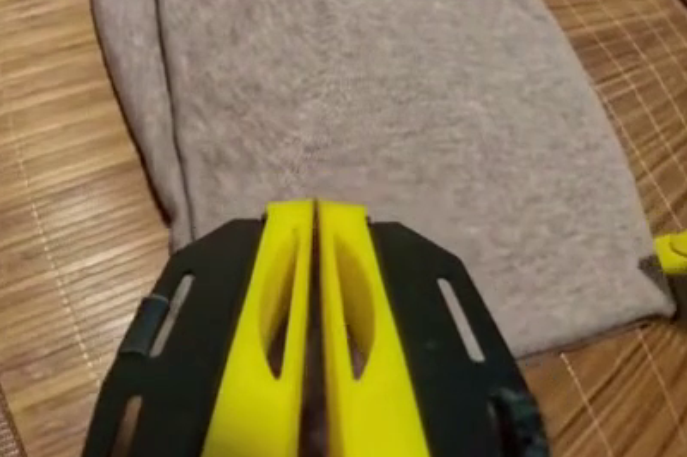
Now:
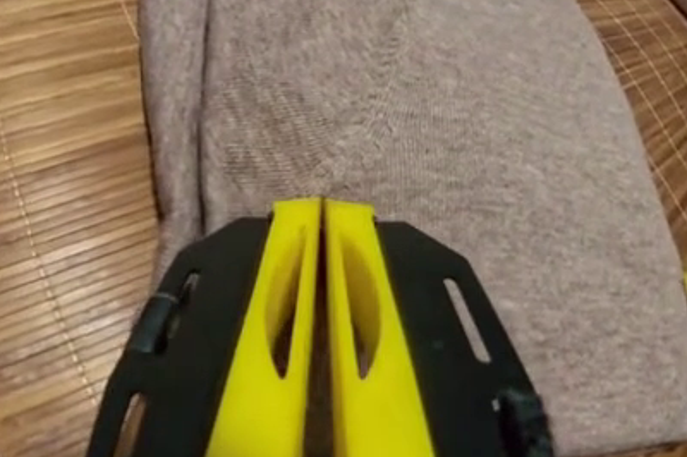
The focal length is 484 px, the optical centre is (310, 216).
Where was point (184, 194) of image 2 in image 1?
[180, 205]
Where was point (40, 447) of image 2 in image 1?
[57, 431]
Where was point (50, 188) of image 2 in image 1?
[67, 208]
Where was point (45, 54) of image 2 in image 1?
[58, 84]
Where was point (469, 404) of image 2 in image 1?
on the gripper
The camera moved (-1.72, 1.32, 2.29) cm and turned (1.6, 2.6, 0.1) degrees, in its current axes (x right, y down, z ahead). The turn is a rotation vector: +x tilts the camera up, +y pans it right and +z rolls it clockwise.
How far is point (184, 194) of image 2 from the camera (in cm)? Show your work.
In image 1: (180, 205)
Lens distortion: small
With the camera's turn undone = (180, 205) rotated by (-1.6, -2.6, -0.1) degrees = (156, 219)
Shift in x = 156 - 184 = -28 px
Pixels from centre = 156 - 310 = -154 px
Depth = (focal length * move right - pixels from centre * move ahead) / shift = (484 * (-1.72) - (-154) * 2.29) / (-28) = (-832.48 - (-352.66)) / (-28) = -479.82 / (-28) = 17.1 cm
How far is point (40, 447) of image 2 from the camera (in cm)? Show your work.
In image 1: (57, 431)
Lens distortion: too large to triangulate
Depth by eye: about 13.3 cm
